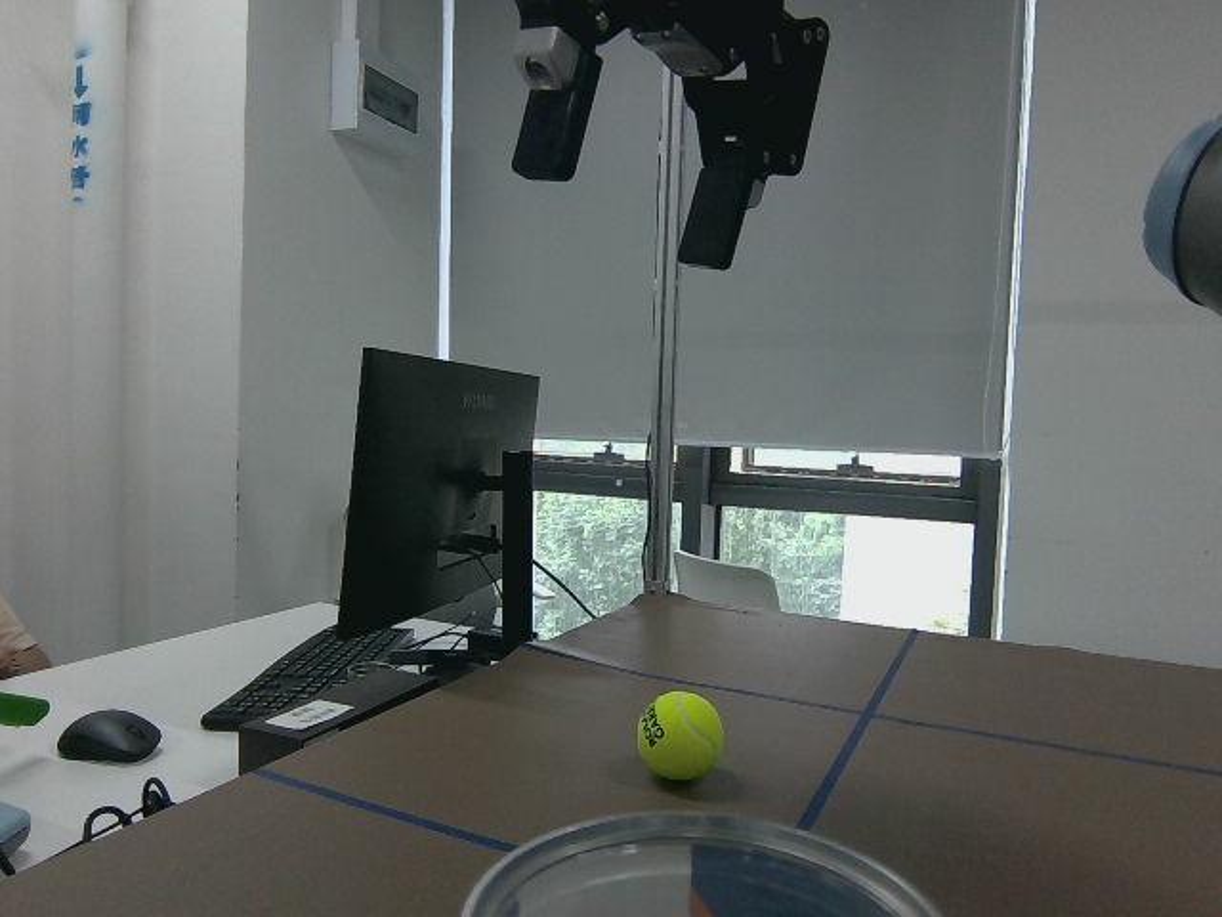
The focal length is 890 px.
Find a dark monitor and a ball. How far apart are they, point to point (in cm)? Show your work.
Dark monitor: at (440, 501), depth ~ 110.2 cm
Ball: at (680, 736), depth ~ 67.8 cm
Gap across the image ~ 31.1 cm
Depth gap = 110.2 - 67.8 = 42.4 cm
Straight-line distance = sqrt(gap across the image**2 + depth gap**2) = sqrt(31.1**2 + 42.4**2) = 52.6 cm
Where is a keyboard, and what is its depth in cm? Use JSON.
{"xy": [319, 663], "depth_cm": 123.8}
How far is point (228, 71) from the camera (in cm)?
212.3
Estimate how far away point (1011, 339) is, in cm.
223.0
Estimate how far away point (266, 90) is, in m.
2.177
